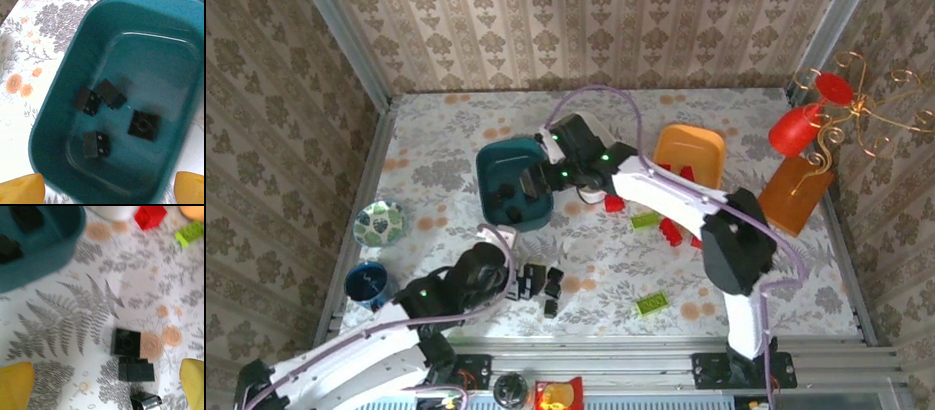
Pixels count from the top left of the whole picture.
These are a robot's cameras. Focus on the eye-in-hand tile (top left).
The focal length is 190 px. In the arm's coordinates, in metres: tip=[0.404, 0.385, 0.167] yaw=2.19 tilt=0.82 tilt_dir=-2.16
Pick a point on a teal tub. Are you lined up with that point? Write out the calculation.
Teal tub: pixel (51, 126)
Where the gripper would land if lowered vertically: (151, 175)
Offset right in the picture ≈ -0.118 m
Offset up in the picture ≈ 0.062 m
Picture right, in the arm's axes = (cos(yaw), sin(yaw)) = (cos(2.19), sin(2.19)) = (-0.580, 0.814)
Picture up, in the arm's axes = (-sin(yaw), cos(yaw)) = (-0.814, -0.580)
Move = offset right × picture right + offset up × picture up = -0.118 × (-0.580, 0.814) + 0.062 × (-0.814, -0.580) = (0.018, -0.132) m
Target = tip + move = (0.404, 0.385) + (0.018, -0.132) = (0.422, 0.253) m
Length of the move = √(0.018² + (-0.132)²) = 0.133 m
Lined up (within 0.02 m)? 0.133 ≥ 0.02, so no
